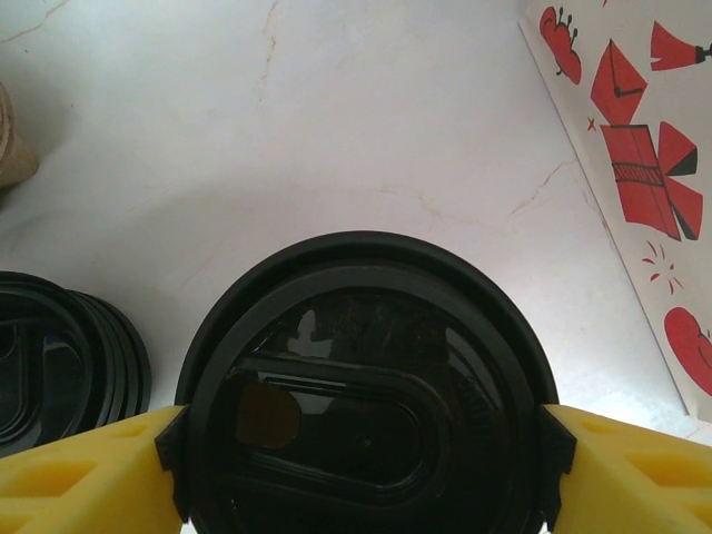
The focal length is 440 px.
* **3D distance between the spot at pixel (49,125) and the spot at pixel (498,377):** 251 mm
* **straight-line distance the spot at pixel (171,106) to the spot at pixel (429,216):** 143 mm
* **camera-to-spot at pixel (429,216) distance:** 213 mm
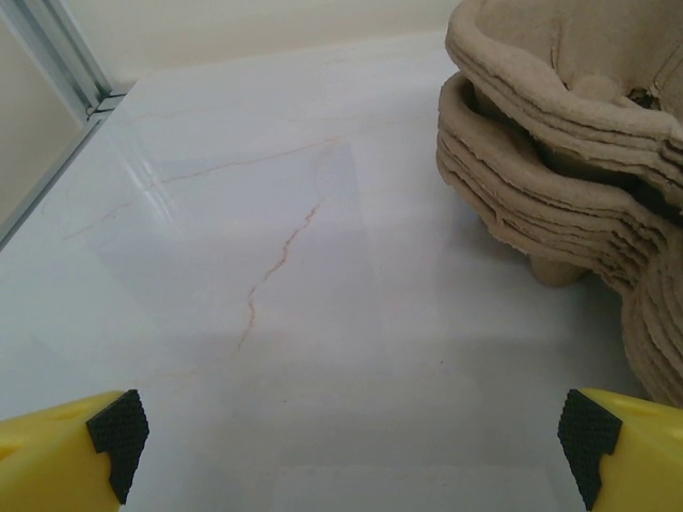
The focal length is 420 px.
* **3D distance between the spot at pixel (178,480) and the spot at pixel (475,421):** 112 mm
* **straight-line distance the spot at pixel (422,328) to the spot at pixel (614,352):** 74 mm
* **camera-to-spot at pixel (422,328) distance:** 181 mm
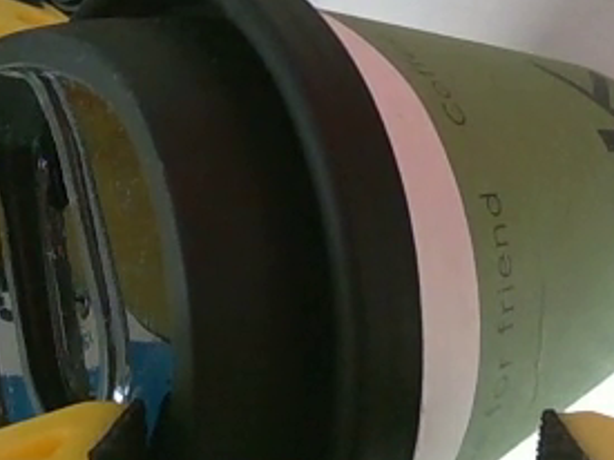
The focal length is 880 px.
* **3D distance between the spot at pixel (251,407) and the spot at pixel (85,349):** 40 mm
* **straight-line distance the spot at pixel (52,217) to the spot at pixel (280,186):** 46 mm
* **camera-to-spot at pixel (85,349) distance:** 121 mm
